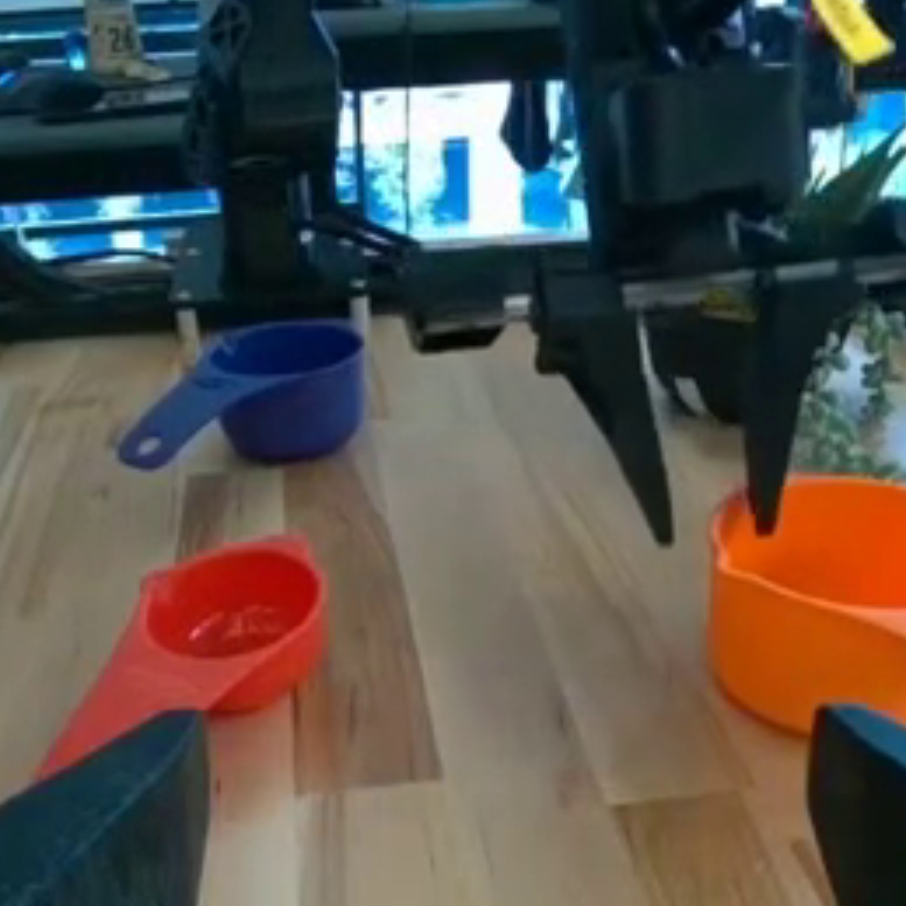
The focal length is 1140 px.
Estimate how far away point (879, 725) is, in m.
0.098
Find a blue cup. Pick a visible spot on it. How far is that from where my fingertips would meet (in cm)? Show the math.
Where the fingertips would meet: at (522, 754), depth ≈ 10.9 cm
Blue cup: at (271, 383), depth ≈ 49.7 cm
Ahead = object depth − fingertip depth = 49.7 − 10.9 = 38.8 cm
Right of the fingertips ≈ -7.2 cm
Down from the fingertips ≈ -9.6 cm
Total distance = √(ahead² + right² + down²) = √(38.8² + (-7.2)² + (-9.6)²) = 40.6 cm
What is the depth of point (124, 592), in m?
0.435
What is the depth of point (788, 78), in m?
0.295
